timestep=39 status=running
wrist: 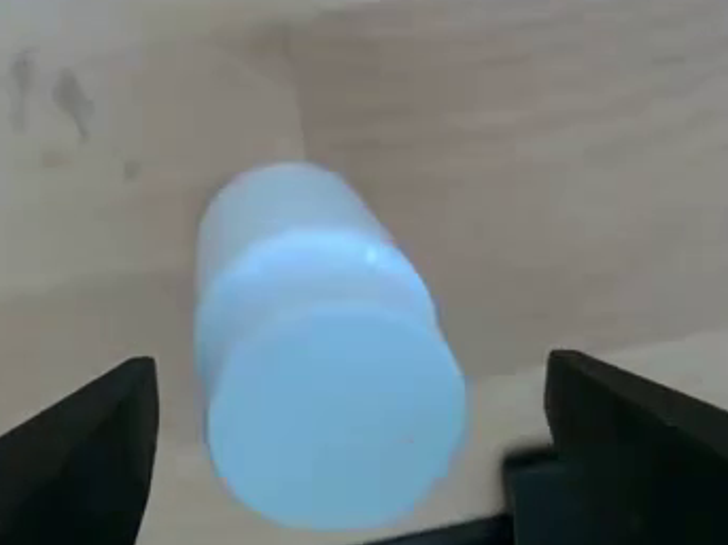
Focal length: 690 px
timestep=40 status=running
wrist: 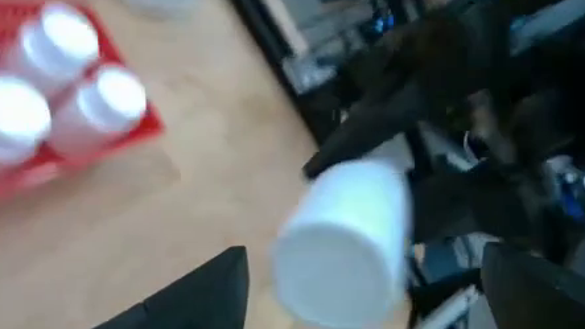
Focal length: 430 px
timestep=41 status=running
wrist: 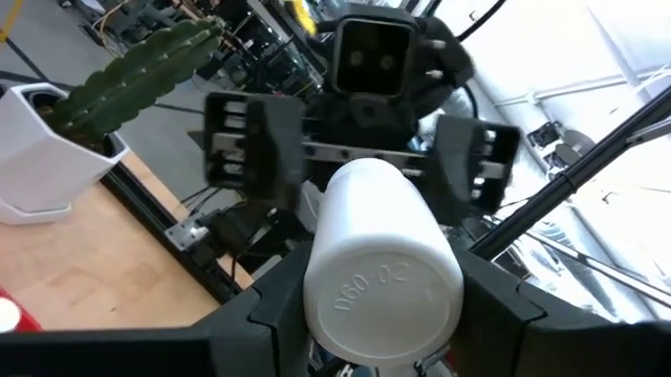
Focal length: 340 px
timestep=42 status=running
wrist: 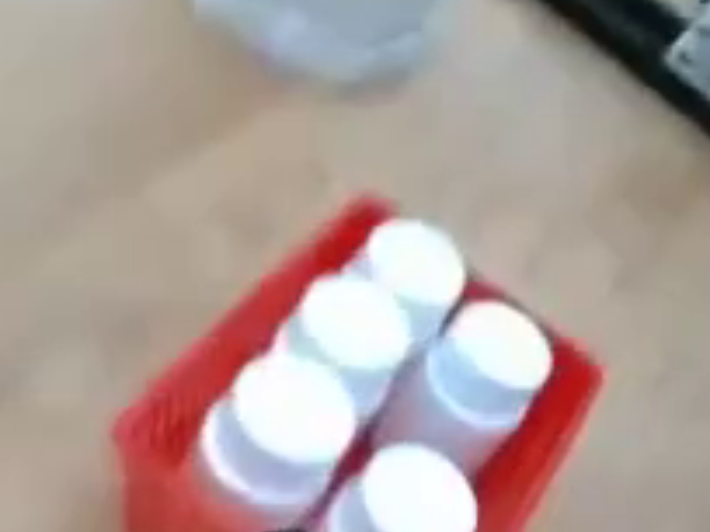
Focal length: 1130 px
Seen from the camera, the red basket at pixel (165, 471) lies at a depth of 31.4 cm.
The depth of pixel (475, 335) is 37.6 cm.
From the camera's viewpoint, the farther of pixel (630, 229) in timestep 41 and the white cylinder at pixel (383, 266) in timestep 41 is pixel (630, 229) in timestep 41.
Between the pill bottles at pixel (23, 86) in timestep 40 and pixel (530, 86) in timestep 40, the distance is 25.7 cm.
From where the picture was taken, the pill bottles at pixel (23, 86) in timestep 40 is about 24.8 cm away.
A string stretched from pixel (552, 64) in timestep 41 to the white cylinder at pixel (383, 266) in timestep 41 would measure 403.7 cm.
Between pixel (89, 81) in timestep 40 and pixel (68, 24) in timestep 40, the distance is 3.7 cm.
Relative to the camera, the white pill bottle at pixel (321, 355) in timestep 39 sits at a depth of 8.9 cm.
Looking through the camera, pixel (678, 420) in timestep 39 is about 8.3 cm away.
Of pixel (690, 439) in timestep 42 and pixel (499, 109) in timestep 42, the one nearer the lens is pixel (690, 439) in timestep 42.
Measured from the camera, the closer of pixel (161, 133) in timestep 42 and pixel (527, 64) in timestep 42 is pixel (161, 133) in timestep 42.
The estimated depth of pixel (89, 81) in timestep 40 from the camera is 30.2 cm.
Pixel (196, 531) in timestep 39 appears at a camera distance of 18.7 cm.
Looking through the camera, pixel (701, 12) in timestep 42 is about 76.2 cm away.
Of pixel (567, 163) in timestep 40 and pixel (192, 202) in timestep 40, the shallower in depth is pixel (567, 163) in timestep 40.
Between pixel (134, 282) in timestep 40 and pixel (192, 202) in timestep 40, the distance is 10.1 cm.
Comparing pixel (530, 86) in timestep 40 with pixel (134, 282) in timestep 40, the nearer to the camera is pixel (530, 86) in timestep 40.
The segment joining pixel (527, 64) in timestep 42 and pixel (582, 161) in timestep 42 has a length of 7.6 cm.
